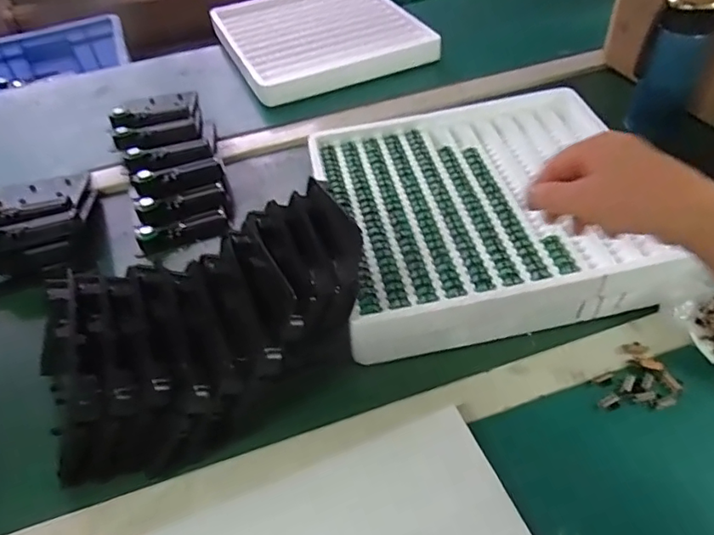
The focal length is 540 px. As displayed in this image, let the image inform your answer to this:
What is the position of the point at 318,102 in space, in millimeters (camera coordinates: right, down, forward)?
(-58, -248, 813)

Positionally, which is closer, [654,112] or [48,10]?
[654,112]

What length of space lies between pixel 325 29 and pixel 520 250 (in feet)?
1.924

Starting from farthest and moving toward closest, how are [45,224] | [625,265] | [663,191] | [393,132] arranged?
[393,132], [45,224], [625,265], [663,191]

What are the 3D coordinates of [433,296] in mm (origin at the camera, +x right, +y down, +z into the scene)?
(65, 25, 461)

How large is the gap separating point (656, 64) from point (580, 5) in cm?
28.3

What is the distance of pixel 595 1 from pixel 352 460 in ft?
2.566

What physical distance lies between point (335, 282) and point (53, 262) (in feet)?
1.166

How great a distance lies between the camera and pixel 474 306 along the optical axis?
459 millimetres

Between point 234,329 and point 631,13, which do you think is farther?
point 631,13

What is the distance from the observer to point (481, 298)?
1.501 ft

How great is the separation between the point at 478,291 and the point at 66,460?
356 mm

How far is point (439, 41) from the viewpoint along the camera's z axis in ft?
2.667

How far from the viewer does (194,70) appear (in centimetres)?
88.4

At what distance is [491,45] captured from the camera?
845 millimetres

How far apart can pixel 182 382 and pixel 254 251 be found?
0.124 m

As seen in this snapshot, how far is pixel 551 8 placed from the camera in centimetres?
83.7

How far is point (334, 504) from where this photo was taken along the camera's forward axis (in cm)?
41.5

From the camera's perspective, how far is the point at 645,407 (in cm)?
42.4

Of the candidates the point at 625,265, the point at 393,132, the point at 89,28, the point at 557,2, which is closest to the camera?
the point at 625,265

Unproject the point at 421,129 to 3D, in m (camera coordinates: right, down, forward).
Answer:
(0.075, -0.162, 0.633)

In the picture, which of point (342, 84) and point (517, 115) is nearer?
point (517, 115)

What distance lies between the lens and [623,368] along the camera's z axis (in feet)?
1.467
